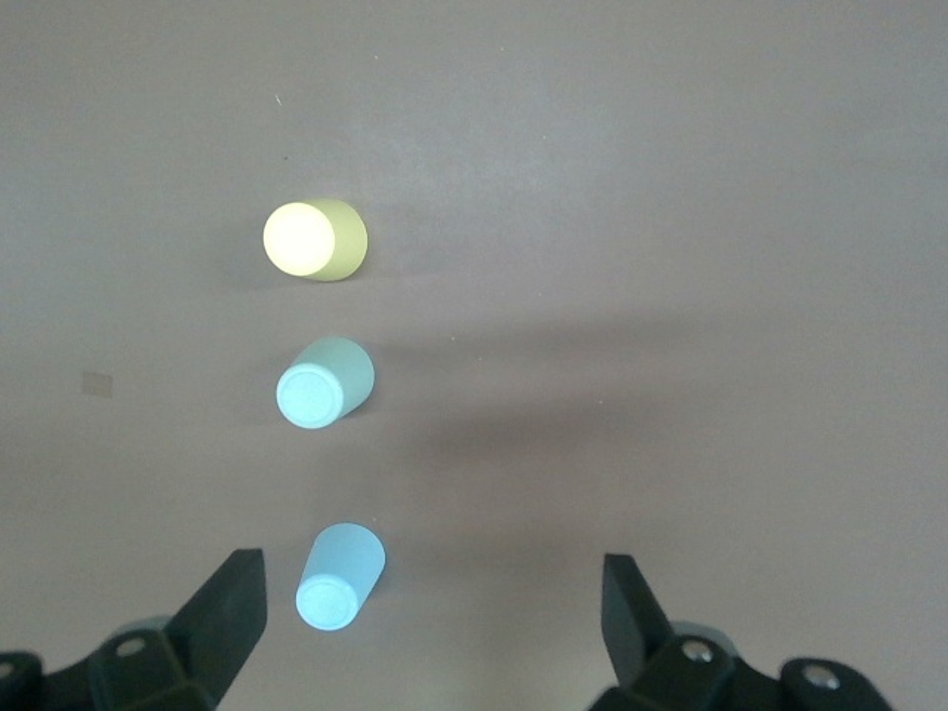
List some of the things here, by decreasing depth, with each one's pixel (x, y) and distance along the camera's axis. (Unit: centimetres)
blue cup: [344, 563], 53.2 cm
blue cup: [331, 378], 46.8 cm
yellow cup: [322, 239], 45.0 cm

